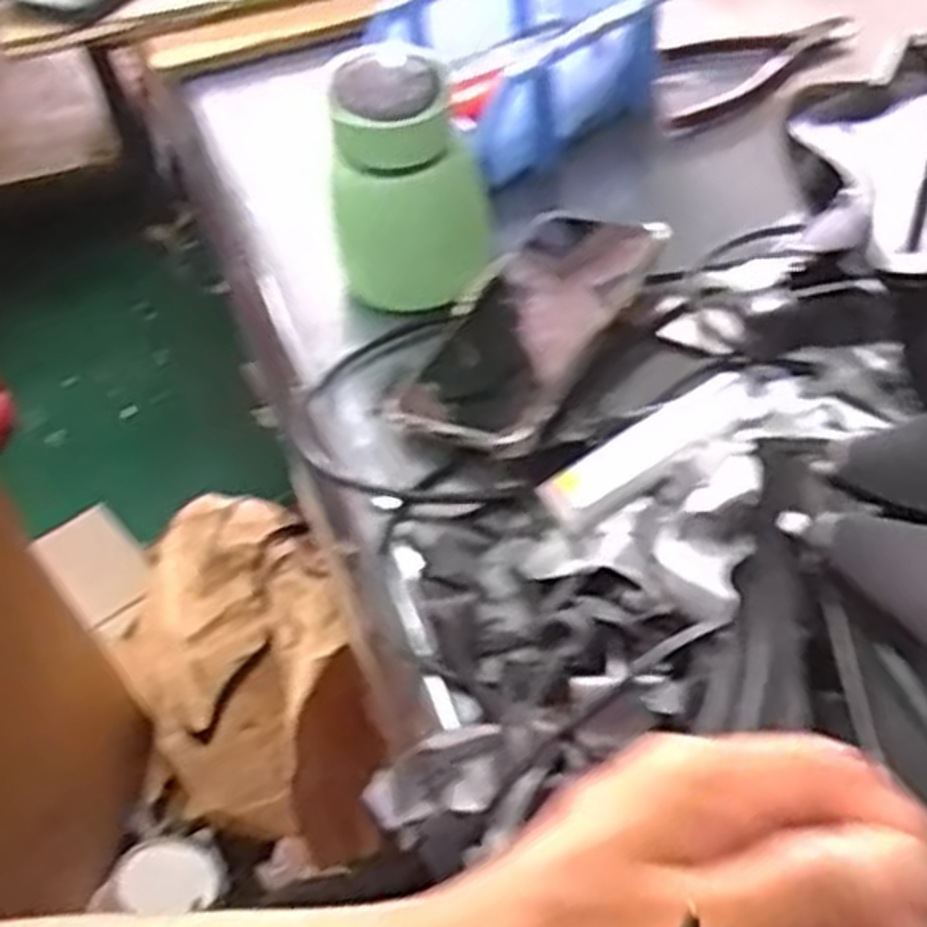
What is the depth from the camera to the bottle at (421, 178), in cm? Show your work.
Opposite edges: (382, 42), (426, 314)
True span parallel to the image plane ≈ 13.9 cm
Apparent span = √((426 - 382)² + (314 - 42)²) = 276 px
Focal length ≈ 1140 px
Depth = focal length · true span / apparent span = 1140 · 13.9 / 276 = 57.4 cm
